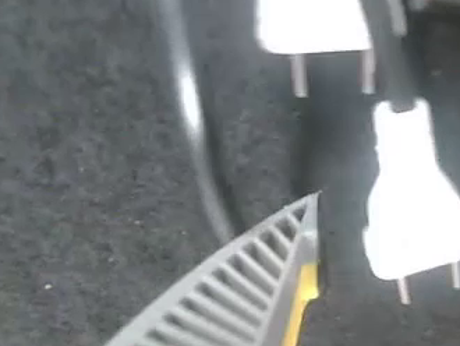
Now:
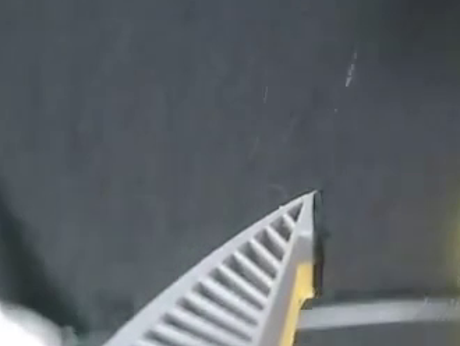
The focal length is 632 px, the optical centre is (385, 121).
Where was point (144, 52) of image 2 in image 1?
out of view
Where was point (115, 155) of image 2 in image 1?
out of view
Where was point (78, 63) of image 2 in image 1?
out of view
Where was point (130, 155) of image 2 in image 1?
out of view
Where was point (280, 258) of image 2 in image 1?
on the gripper
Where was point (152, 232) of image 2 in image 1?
out of view
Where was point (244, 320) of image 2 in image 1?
on the gripper
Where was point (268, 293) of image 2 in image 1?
on the gripper
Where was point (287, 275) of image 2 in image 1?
on the gripper
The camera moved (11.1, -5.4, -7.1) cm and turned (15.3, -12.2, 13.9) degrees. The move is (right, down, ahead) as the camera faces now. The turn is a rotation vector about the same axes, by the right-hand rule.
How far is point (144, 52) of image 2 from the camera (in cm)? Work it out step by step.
Same point in image 1: out of view, so can't triangulate
Depth by eye ≈ 15.9 cm
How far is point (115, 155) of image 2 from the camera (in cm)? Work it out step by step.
Same point in image 1: out of view, so can't triangulate
Depth by eye ≈ 16.6 cm
